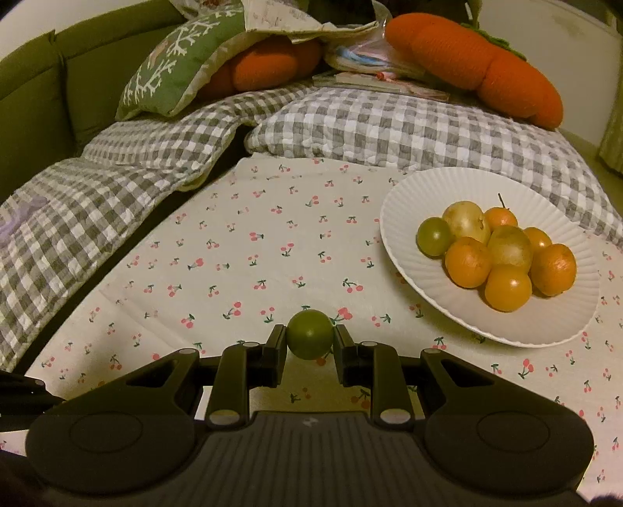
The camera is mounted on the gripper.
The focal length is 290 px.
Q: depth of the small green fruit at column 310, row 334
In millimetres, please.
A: The small green fruit at column 310, row 334 sits about 134 millimeters away.
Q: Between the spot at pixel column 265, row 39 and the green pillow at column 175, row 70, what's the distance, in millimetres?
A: It comes to 199 millimeters.
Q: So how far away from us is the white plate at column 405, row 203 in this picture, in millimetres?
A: Somewhere near 242 millimeters.
